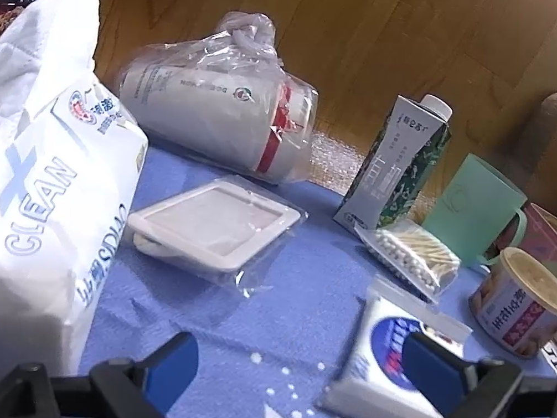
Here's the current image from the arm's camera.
**Question:** When the blue cloth at <196, 305> is moved to the carton at <392, 165>, does it go right or left in the photo?
A) left
B) right
**Answer:** B) right

**Question:** i need to know: does the carton at <392, 165> go farther from the camera or closer to the camera when it's moved to the blue cloth at <196, 305>?
A) farther
B) closer
**Answer:** B) closer

**Question:** Quick check: is the carton at <392, 165> more than 0.09 m wide?
A) Yes
B) No
**Answer:** B) No

**Question:** On the screen, to get to the blue cloth at <196, 305>, which vertical direction does the carton at <392, 165> need to take?
A) up
B) down
**Answer:** B) down

